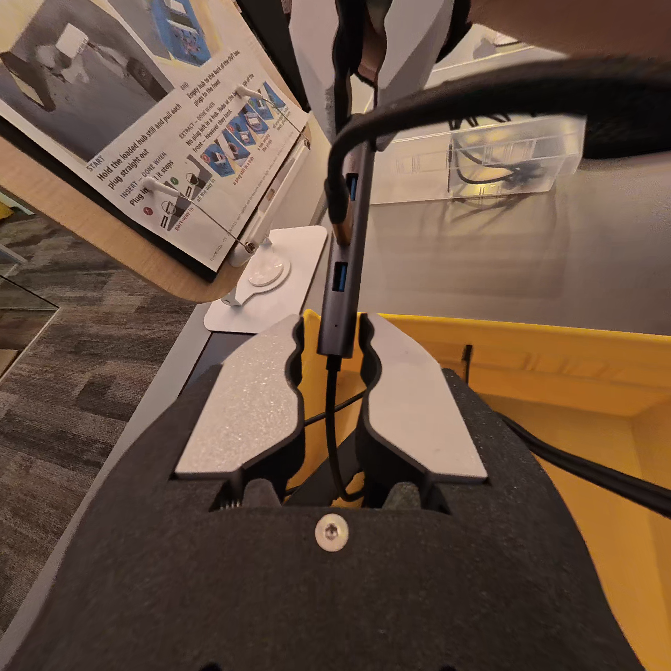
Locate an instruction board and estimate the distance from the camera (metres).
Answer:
(145, 145), 0.232 metres

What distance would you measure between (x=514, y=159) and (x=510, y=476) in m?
0.446

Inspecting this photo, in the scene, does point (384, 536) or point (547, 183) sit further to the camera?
point (547, 183)

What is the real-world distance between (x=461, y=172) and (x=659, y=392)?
0.342m

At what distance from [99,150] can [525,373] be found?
372 mm

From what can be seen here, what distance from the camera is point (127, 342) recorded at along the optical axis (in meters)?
1.648

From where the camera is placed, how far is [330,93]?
0.399ft

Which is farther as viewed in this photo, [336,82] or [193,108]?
[193,108]

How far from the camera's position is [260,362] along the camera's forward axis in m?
0.095

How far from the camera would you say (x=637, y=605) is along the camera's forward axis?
18.3 centimetres

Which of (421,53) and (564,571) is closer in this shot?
(564,571)

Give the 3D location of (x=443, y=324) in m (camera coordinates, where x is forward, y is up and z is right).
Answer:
(0.220, 0.009, 0.084)

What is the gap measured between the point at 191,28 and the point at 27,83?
0.178 m

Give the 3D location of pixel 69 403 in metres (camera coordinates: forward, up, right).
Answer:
(1.513, -0.367, -1.428)

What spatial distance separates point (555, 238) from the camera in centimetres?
35.2

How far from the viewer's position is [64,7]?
20.0 centimetres

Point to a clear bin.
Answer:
(508,156)

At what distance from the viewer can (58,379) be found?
165.6 centimetres

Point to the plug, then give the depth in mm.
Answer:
[343, 225], 110 mm

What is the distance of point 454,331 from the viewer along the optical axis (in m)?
0.222
